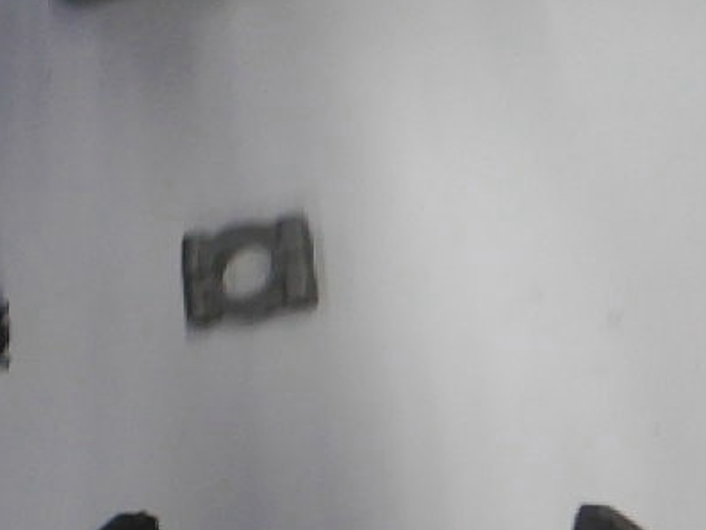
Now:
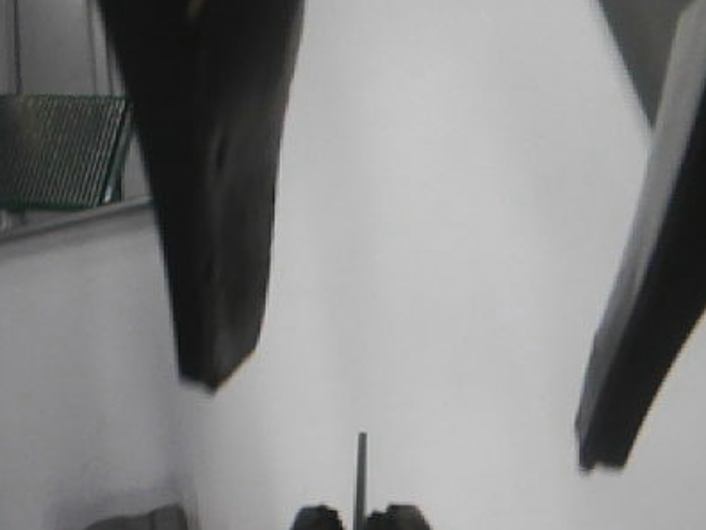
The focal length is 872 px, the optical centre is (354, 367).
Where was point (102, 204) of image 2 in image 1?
out of view
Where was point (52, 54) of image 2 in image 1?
out of view
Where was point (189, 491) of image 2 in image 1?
[311, 202]
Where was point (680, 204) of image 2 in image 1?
moved
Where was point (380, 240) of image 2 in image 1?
out of view
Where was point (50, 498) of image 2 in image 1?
[189, 205]
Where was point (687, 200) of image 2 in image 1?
moved
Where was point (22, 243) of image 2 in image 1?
out of view
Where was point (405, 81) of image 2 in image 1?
out of view
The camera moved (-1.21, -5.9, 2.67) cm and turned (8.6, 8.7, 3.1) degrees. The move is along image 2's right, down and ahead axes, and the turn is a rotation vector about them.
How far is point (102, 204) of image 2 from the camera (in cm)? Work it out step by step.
Match in image 1: out of view, so can't triangulate
Depth ~ 38.7 cm
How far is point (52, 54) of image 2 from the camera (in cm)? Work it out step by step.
Match in image 1: out of view, so can't triangulate
Depth ~ 42.4 cm
